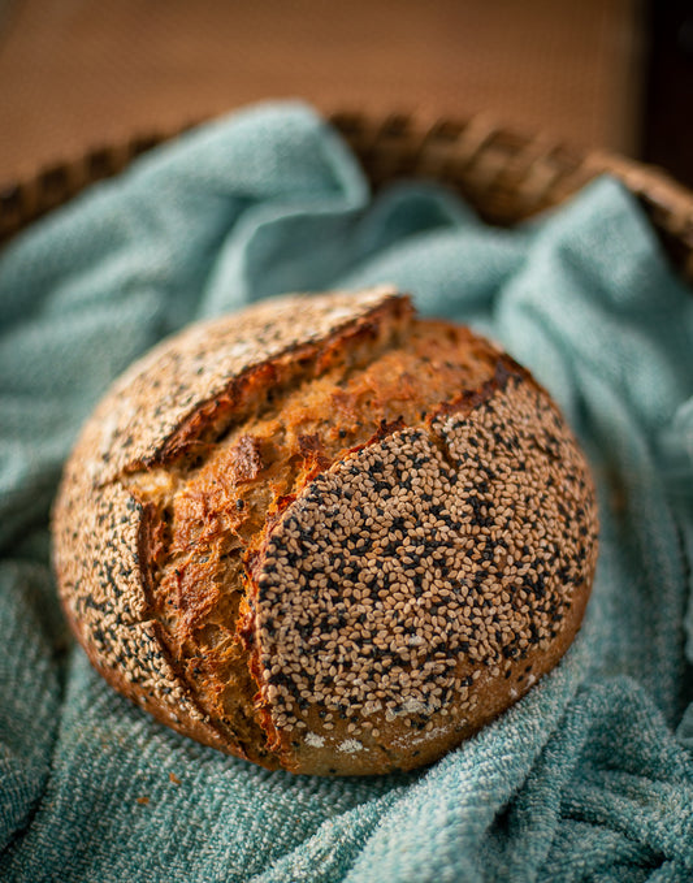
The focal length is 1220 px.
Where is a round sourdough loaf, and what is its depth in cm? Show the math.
Location: (326, 533)
Edges: (57, 537), (596, 529)
Size in the image = sqrt((596 - 57)^2 + (537 - 529)^2) = 539 px
Actual size ≈ 16.5 cm
Distance = focal length * actual size / size in the image = 1220 * 16.5 / 539 = 37.3 cm
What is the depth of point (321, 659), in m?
0.358
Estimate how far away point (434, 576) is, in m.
0.363
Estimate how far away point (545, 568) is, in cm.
37.7
